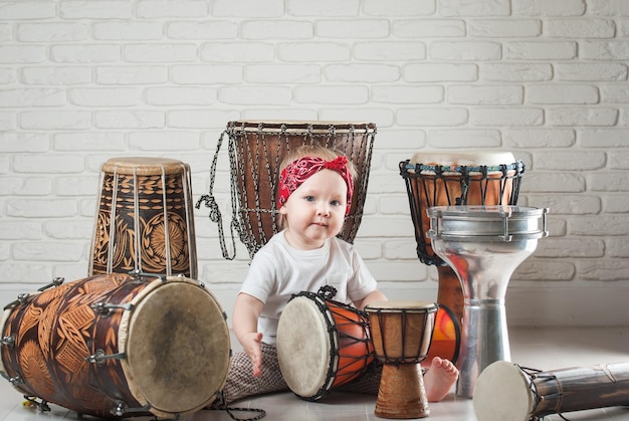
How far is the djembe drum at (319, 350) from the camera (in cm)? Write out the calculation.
Edges: (324, 286), (323, 395)
Physical size ≈ 30.1 cm
Apparent size = sqrt((324 - 323)^2 + (395 - 286)^2) = 109 px
Focal length ≈ 970 px
Depth = focal length * physical size / apparent size = 970 * 30.1 / 109 = 267.9 cm
